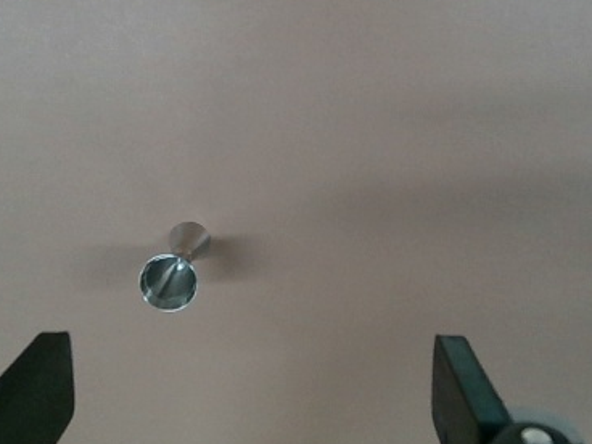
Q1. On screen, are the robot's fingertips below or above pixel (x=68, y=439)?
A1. Above

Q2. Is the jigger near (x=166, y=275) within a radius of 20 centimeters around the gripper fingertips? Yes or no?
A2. No

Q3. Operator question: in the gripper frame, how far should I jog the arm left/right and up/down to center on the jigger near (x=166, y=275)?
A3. Left by 9.2 centimeters, down by 8.1 centimeters

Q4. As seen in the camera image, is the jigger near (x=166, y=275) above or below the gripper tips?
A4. Above

